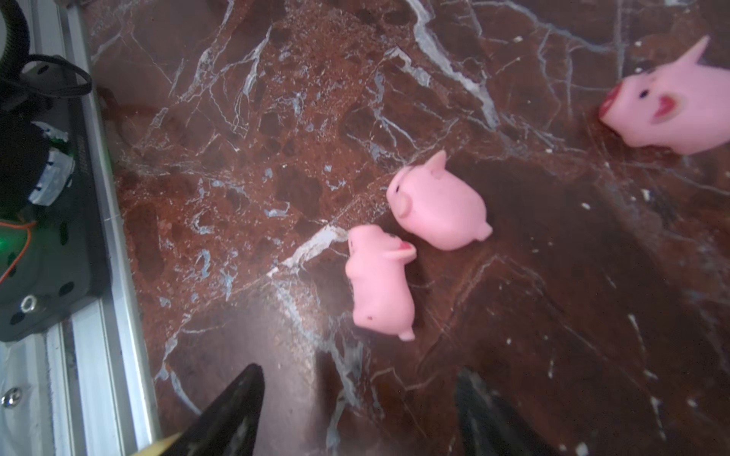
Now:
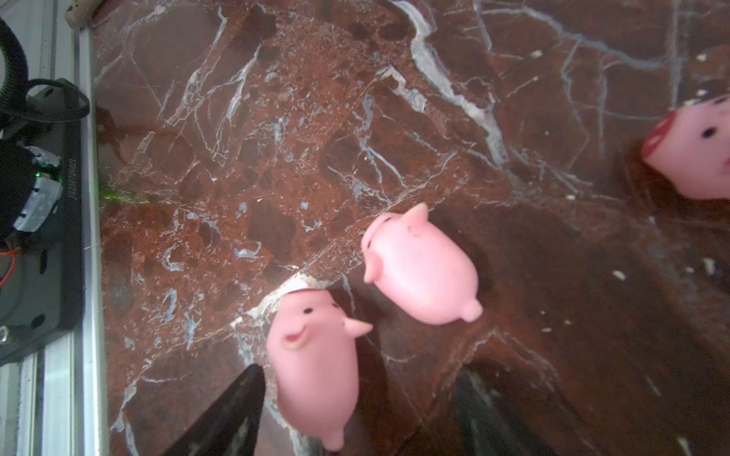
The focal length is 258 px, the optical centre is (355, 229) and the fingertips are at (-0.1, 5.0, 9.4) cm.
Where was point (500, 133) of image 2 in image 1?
[492, 102]
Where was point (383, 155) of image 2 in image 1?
[395, 123]
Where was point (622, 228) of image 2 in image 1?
[586, 171]
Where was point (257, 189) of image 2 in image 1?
[281, 157]
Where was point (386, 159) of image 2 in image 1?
[399, 126]
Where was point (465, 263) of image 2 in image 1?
[477, 196]
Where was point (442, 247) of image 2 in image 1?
[458, 185]
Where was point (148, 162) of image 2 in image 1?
[164, 136]
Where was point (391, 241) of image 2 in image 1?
[417, 184]
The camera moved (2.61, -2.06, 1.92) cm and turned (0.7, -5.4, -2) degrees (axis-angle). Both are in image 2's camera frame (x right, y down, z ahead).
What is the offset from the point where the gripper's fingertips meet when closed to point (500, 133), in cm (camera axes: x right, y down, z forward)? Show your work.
Same point in image 1: (492, 102)
Lens distortion: small
Without the rotation = (492, 102) rotated by (-0.7, 5.4, 2) degrees = (529, 104)
Shift in x = 529 - 500 = 29 px
Pixels from centre = 529 - 355 = 174 px
Depth = (focal length * move right - pixels from centre * move ahead) / shift = (258 * 2.61 - 174 * 1.92) / 29 = (673.38 - 334.08) / 29 = 339.3 / 29 = 11.7 cm
Right of the camera: about 6.6 cm
Down from the camera: about -4.1 cm
From the fingertips = (right, down, depth) - fingertips = (6.6, -4.1, 11.7) - (-0.1, 5.0, 9.4) = (6.7, -9.1, 2.3) cm
Between the fingers? no
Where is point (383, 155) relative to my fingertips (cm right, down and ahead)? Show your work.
Same point in image 1: (395, 123)
Lens distortion: small
Without the rotation = (395, 123) rotated by (-0.7, 5.4, 2) degrees = (424, 126)
Shift in x = 424 - 383 = 41 px
Pixels from centre = 424 - 355 = 69 px
Depth = (focal length * move right - pixels from centre * move ahead) / shift = (258 * 2.61 - 69 * 1.92) / 41 = (673.38 - 132.48) / 41 = 540.9 / 41 = 13.2 cm
Right of the camera: about 1.4 cm
Down from the camera: about -3.5 cm
From the fingertips = (right, down, depth) - fingertips = (1.4, -3.5, 13.2) - (-0.1, 5.0, 9.4) = (1.5, -8.5, 3.8) cm
Between the fingers? no
